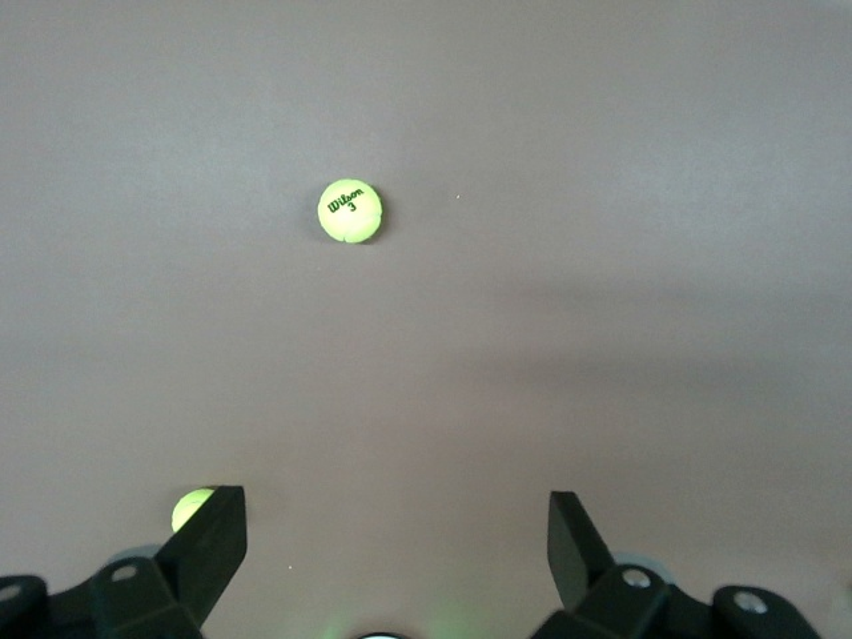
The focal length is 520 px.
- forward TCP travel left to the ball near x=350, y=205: 39.1 cm
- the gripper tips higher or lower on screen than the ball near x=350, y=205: lower
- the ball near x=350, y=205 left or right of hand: left
